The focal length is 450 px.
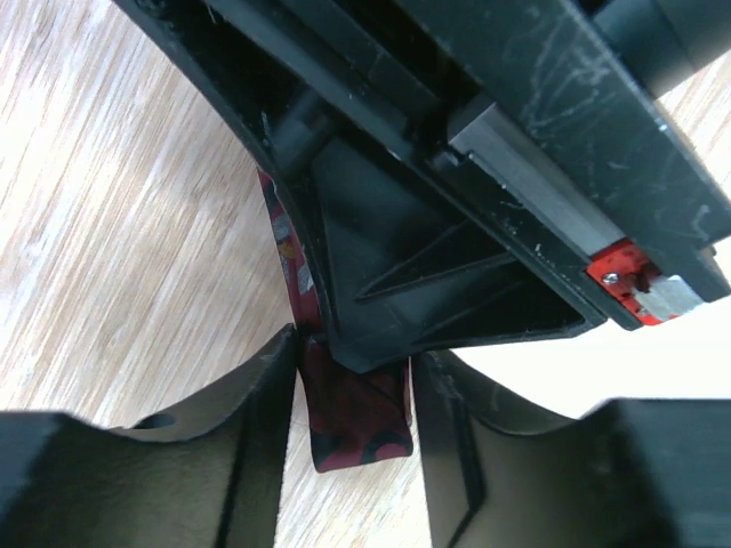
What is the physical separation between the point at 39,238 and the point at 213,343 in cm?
6.4

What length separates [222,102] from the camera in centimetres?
6.1

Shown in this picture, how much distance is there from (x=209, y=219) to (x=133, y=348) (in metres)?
0.052

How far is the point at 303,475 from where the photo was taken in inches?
6.40

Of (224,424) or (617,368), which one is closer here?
(224,424)

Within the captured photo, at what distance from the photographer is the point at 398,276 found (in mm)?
99

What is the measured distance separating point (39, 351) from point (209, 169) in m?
0.085

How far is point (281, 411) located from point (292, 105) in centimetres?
7.5

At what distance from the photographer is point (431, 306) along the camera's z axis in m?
0.108

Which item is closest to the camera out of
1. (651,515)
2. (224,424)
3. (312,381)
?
(651,515)

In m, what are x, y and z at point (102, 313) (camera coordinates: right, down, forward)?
(-0.088, 0.012, 0.148)

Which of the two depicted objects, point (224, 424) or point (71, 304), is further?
point (71, 304)

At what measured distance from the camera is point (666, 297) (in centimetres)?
6.2

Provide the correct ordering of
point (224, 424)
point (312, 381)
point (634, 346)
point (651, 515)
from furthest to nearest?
point (634, 346)
point (312, 381)
point (224, 424)
point (651, 515)

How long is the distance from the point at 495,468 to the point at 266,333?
0.104 m

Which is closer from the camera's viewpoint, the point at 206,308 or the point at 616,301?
the point at 616,301

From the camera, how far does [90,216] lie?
5.59 inches

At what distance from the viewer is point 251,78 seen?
6.5 centimetres

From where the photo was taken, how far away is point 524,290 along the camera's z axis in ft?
0.313

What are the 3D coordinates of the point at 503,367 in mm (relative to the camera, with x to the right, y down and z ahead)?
(48, 32, 157)

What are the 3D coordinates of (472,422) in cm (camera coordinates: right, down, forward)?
(1.7, 2.3, 7.1)

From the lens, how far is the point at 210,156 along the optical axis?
0.461ft

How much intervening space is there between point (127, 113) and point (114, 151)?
12 millimetres
